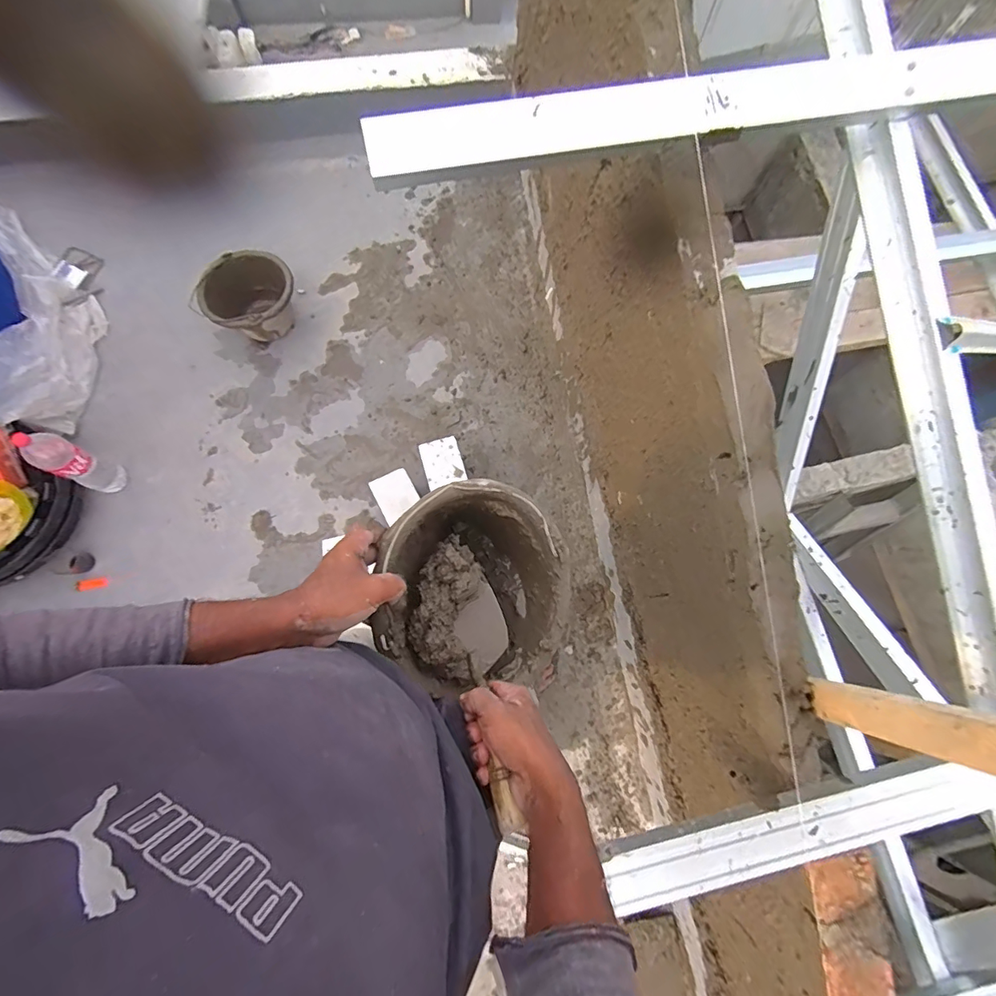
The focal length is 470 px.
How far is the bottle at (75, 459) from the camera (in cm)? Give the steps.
Edges: (9, 436), (127, 483)
Real span ~ 32.0 cm
Span in pixels = sqrt((127 - 9)**2 + (483 - 436)**2) = 127 px
Depth = focal length * real span / span in pixels = 470 * 32.0 / 127 = 118.4 cm
